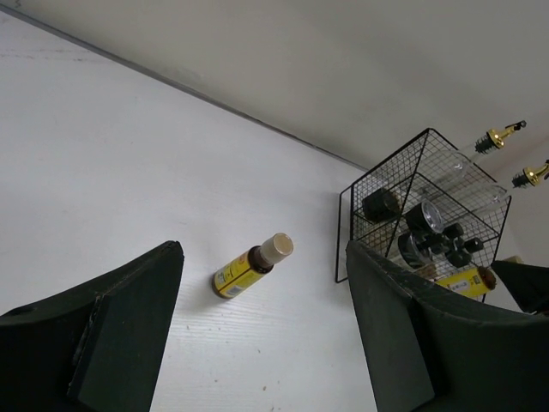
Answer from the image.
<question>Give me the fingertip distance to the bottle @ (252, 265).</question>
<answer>252mm</answer>
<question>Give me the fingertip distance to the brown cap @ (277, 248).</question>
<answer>219mm</answer>
